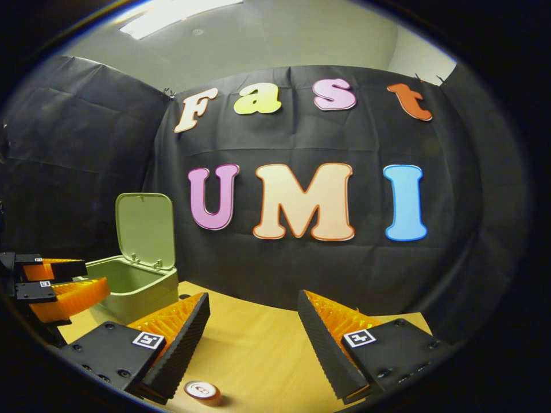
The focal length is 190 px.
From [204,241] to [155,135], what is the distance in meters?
0.84

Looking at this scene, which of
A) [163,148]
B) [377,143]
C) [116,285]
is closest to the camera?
[116,285]

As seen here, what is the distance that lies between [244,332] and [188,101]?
1.35 m

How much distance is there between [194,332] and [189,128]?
1033mm

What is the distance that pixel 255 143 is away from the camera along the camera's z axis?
0.72 meters

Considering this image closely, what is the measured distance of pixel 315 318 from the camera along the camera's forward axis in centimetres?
10.1

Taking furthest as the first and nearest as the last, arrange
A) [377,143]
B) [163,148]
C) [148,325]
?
1. [163,148]
2. [377,143]
3. [148,325]

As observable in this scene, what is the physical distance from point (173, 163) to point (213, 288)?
744mm

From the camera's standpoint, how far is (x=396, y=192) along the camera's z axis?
0.53m

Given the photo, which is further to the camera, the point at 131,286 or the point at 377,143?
the point at 377,143

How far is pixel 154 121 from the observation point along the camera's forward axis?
858mm

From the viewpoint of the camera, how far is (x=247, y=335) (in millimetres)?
418

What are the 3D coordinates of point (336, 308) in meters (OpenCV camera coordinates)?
(0.047, 0.083, 0.110)

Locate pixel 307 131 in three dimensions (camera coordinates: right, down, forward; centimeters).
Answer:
(13.3, -33.8, 66.5)

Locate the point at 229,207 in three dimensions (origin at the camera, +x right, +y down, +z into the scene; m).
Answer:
(-0.180, 0.006, 0.701)

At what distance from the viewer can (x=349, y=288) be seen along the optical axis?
1.796 ft

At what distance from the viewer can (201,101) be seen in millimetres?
842

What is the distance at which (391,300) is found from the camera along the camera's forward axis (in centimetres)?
48.4

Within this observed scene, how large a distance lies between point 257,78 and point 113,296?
113.0cm

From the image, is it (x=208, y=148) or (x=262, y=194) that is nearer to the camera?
(x=262, y=194)

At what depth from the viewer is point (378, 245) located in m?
0.54

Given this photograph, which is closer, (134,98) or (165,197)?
(165,197)

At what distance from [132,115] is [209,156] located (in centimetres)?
61.1
